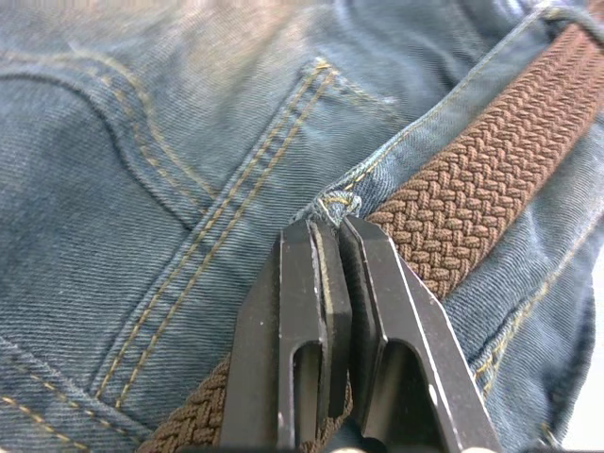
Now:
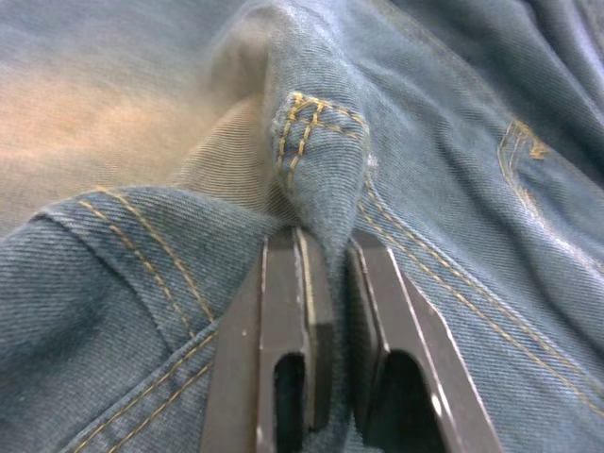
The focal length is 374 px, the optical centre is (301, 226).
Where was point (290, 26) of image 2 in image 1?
out of view
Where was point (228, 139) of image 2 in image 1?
out of view
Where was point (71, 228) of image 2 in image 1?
out of view
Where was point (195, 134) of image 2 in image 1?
out of view
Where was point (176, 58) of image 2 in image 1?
out of view
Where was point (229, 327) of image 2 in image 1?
on the gripper
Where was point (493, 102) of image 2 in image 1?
out of view
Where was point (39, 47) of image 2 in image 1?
out of view
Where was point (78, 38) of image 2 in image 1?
out of view
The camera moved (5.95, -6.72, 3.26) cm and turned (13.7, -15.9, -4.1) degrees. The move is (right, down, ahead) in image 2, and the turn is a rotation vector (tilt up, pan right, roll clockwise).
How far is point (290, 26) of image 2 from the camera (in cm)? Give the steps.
Match in image 1: out of view, so can't triangulate
Depth by eye ~ 11.3 cm
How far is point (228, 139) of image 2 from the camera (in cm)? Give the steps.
Match in image 1: out of view, so can't triangulate
Depth by eye ~ 11.7 cm
